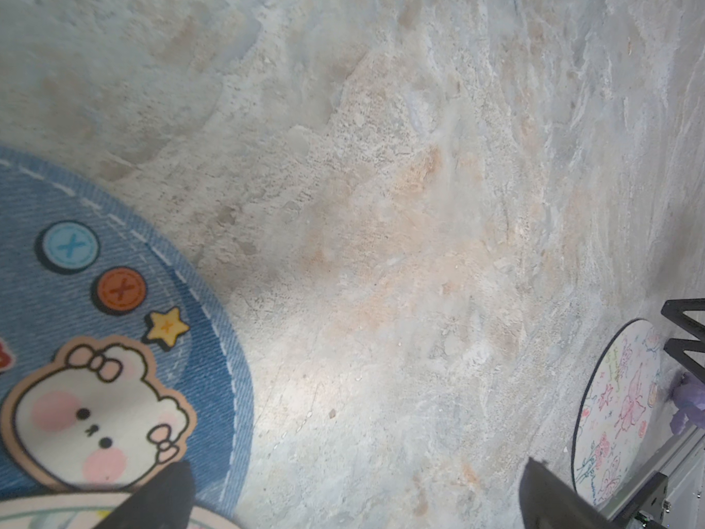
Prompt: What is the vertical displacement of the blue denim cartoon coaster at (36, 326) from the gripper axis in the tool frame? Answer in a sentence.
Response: Nudge it 30 mm up.

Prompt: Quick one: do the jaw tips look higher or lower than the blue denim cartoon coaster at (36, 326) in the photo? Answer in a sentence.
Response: In the photo, the jaw tips appear lower than the blue denim cartoon coaster at (36, 326).

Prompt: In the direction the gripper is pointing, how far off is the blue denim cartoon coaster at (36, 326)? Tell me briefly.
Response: Looks like 19 mm.

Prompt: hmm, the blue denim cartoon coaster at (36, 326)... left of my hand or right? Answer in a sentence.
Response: I'd say left.

